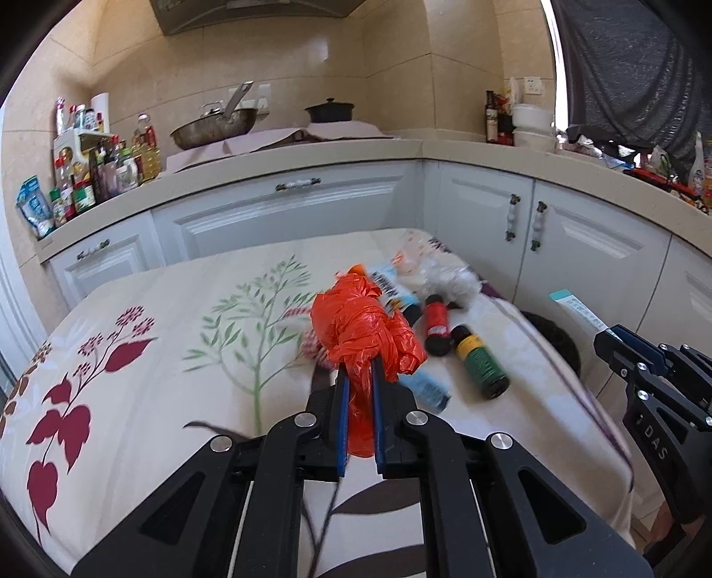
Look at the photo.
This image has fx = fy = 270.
In this image, the depth of the spot at pixel (527, 110) is roughly 662 mm.
distance from the spot at pixel (527, 110) to the spot at pixel (535, 396) is roughly 1006 mm
The spot at pixel (302, 362) lies at roughly 225 mm from the camera.
The distance from the spot at pixel (298, 174) to the spot at pixel (302, 362) is 565 mm.
The range from the camera to the spot at pixel (343, 497) is 126 mm.
